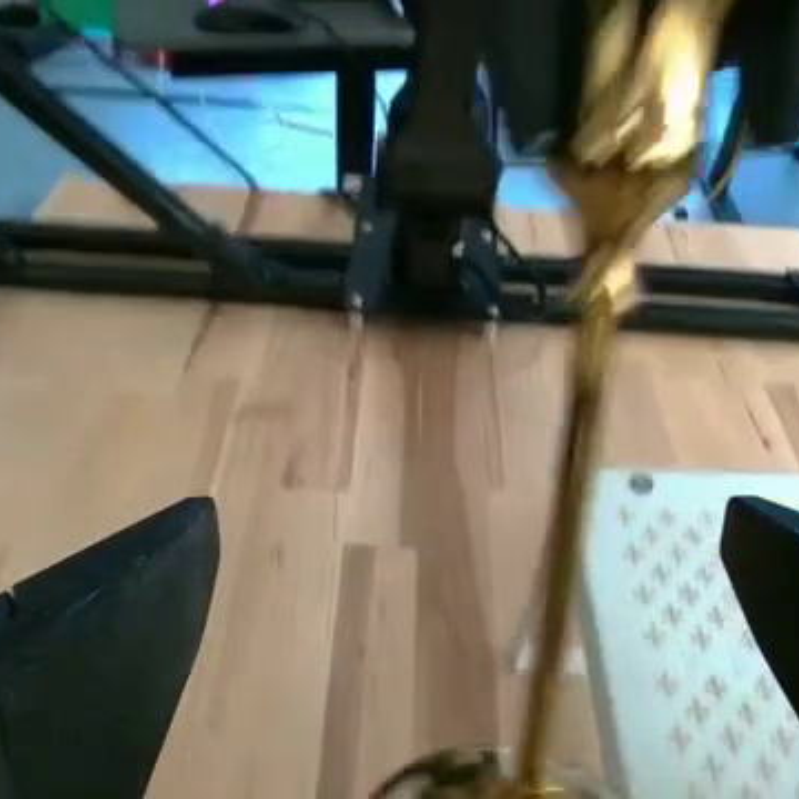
the slim stem at (584,464) sideways correction:
Right: 14 millimeters.
the slim stem at (584,464) vertical alignment error from the gripper's centerline, hand camera:
Up: 10 millimeters.
